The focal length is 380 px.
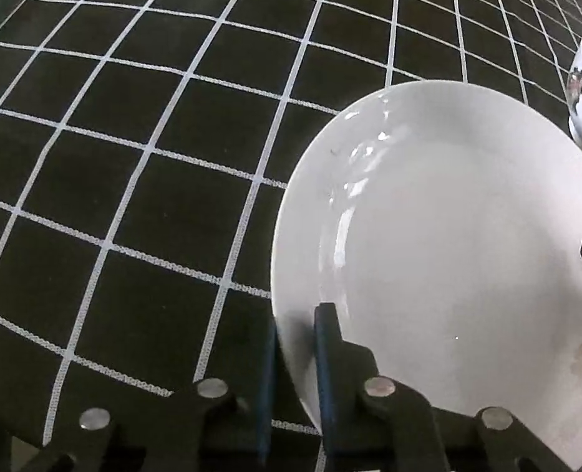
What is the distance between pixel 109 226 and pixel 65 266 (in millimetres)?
25

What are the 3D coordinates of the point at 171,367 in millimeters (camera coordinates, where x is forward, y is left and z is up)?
(130, 43, -49)

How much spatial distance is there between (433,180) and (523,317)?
0.250ft

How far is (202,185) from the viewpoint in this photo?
0.157m

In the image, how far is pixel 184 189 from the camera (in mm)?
155

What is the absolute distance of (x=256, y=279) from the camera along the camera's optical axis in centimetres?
14.7

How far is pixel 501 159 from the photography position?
160 millimetres

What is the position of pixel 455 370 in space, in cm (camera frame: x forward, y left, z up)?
(13.6, -6.5, -5.4)

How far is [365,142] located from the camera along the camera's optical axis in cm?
14.2

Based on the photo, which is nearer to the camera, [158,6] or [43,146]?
[43,146]

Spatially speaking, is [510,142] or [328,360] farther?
[510,142]

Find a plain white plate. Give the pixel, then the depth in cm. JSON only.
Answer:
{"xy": [456, 256], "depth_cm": 14.9}

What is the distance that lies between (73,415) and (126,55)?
175 millimetres

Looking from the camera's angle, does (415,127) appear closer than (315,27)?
Yes

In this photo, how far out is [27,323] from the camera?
12.4 centimetres

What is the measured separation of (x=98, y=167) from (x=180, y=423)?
126 millimetres

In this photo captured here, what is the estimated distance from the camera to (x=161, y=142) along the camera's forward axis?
0.527ft

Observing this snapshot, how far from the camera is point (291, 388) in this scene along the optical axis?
0.132 m

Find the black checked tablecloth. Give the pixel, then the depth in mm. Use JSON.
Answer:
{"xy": [176, 58], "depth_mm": 179}
